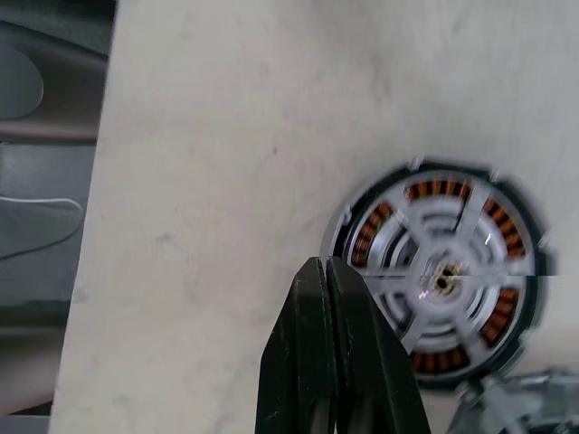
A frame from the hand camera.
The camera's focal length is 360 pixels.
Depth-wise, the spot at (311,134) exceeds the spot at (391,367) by 8.8 cm.
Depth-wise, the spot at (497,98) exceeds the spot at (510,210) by 2.6 cm.
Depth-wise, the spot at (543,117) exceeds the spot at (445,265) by 3.0 cm.
